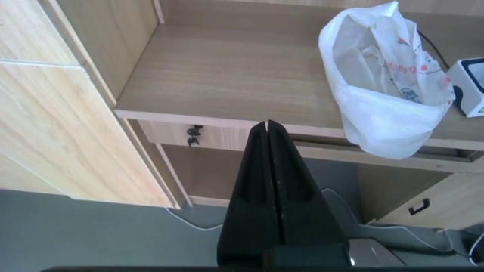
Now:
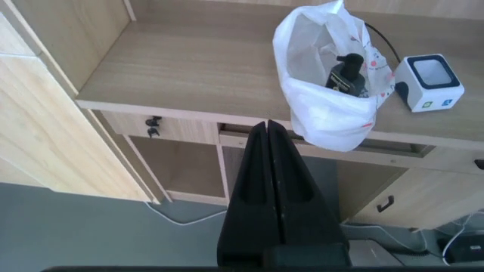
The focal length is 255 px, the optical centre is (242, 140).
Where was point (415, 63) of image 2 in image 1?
[470, 67]
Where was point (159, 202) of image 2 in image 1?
[180, 208]
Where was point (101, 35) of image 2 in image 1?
[135, 40]
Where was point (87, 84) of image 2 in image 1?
[124, 92]
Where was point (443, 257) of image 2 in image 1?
[470, 257]
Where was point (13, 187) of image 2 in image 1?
[28, 194]
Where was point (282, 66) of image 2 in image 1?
[336, 73]
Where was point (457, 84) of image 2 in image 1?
out of view
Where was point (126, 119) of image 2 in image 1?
[164, 127]
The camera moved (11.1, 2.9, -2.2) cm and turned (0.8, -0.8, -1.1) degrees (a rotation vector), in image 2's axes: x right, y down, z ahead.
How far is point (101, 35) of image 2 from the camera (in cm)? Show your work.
Same point in image 1: (135, 40)
Lens distortion: small
With the camera's turn undone = (135, 40) rotated by (-0.8, 0.8, 1.1) degrees = (142, 43)
Disparity in x = 142 − 101 = 41 px
Pixels from centre = 142 − 242 = -100 px
Depth = (focal length × move right − pixels from centre × move ahead) / disparity = (255 × 11.1 − (-100) × (-2.2)) / 41 = (2830.5 − 220) / 41 = 2610.5 / 41 = 63.7 cm
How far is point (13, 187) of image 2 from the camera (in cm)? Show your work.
Same point in image 1: (28, 194)
Lens distortion: small
With the camera's turn undone = (28, 194) rotated by (-0.8, 0.8, 1.1) degrees = (32, 193)
Disparity in x = 32 − 13 = 19 px
Pixels from centre = 32 − 242 = -210 px
Depth = (focal length × move right − pixels from centre × move ahead) / disparity = (255 × 11.1 − (-210) × (-2.2)) / 19 = (2830.5 − 462) / 19 = 2368.5 / 19 = 124.7 cm
